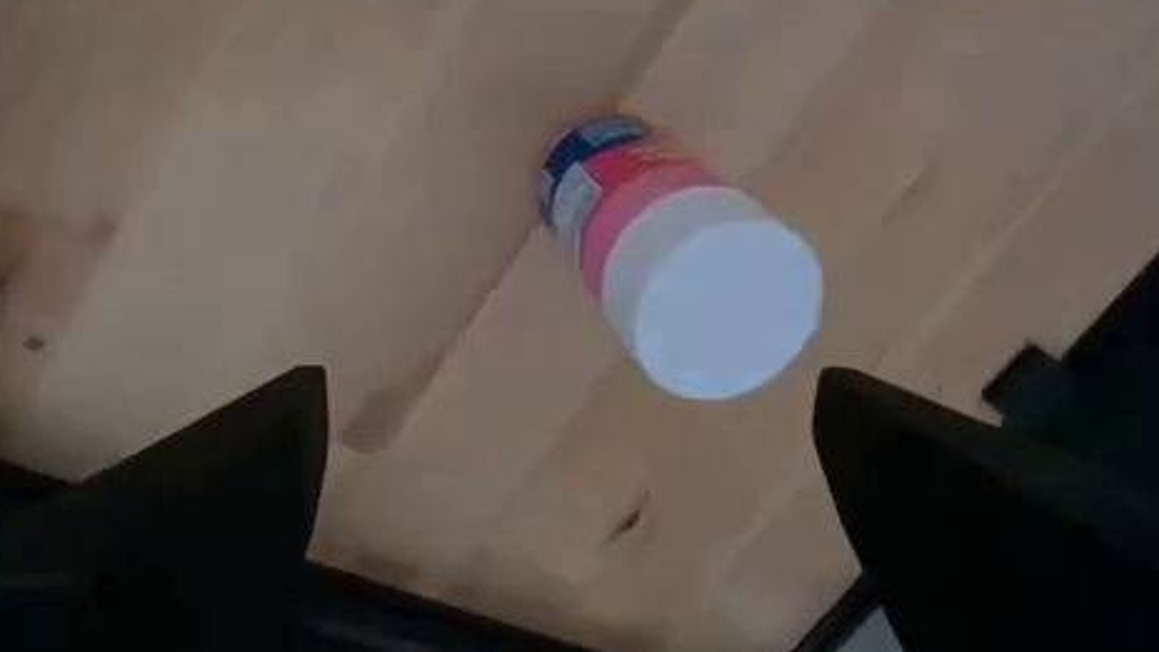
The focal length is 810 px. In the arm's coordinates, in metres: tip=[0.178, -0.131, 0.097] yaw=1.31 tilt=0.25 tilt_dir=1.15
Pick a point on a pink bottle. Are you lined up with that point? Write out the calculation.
Pink bottle: at (685, 263)
Where the gripper would land: (441, 182)
Offset right in the picture ≈ 0.031 m
Offset up in the picture ≈ 0.004 m
Picture right, in the arm's axes = (cos(yaw), sin(yaw)) = (cos(1.31), sin(1.31)) = (0.258, 0.966)
Picture up, in the arm's axes = (-sin(yaw), cos(yaw)) = (-0.966, 0.258)
Move = offset right * picture right + offset up * picture up = 0.031 * (0.258, 0.966) + 0.004 * (-0.966, 0.258) = (0.004, 0.031) m
New position = tip + move = (0.178, -0.131) + (0.004, 0.031) = (0.182, -0.100) m
Length of the move = sqrt(0.004^2 + 0.031^2) = 0.031 m
Lined up (within 0.02 m)? 0.031 >= 0.02, so no
